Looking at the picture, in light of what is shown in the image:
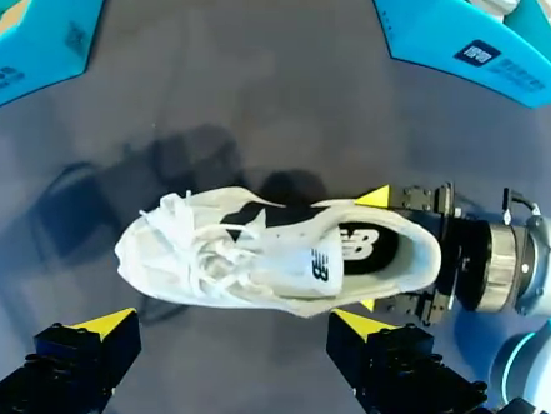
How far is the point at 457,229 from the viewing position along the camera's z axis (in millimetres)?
199

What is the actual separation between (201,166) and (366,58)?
242mm

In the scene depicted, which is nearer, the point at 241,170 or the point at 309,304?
the point at 309,304

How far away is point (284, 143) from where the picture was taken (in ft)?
0.905

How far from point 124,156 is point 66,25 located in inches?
7.96

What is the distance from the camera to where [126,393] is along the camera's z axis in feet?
0.889

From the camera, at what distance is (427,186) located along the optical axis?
287mm

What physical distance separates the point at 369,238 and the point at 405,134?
140 mm

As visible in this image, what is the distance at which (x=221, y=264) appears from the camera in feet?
0.649

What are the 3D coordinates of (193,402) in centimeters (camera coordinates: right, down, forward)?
(-10.2, 26.7, 27.7)

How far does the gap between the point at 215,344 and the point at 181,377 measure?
0.246 ft

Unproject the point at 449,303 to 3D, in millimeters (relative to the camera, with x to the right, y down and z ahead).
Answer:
(163, 84, 193)

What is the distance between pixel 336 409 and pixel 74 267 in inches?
16.22

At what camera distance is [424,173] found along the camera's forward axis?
28.7 centimetres

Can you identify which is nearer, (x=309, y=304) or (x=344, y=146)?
(x=309, y=304)

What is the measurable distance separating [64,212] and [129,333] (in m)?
0.281

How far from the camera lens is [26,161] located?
0.833 feet

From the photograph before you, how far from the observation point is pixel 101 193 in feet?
0.868

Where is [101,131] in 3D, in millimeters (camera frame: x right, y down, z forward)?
(-207, -94, 262)

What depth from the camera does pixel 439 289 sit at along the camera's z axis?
201 millimetres

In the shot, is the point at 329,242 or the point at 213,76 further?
the point at 213,76
